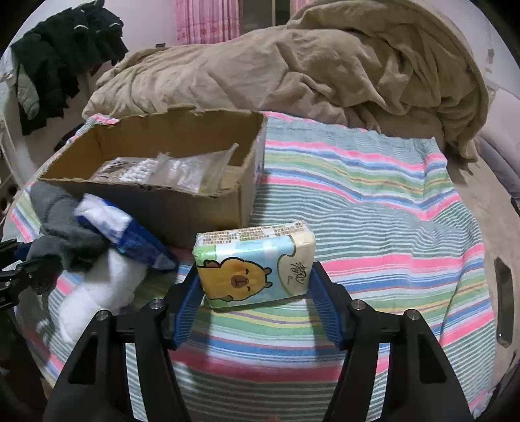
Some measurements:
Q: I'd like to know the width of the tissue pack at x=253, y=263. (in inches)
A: 2.5 inches
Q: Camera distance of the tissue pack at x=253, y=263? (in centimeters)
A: 9.9 centimeters
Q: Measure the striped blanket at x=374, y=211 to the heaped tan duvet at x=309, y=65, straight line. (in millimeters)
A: 282 millimeters
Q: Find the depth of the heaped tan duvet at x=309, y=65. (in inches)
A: 11.0 inches
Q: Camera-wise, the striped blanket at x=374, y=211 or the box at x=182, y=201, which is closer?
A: the box
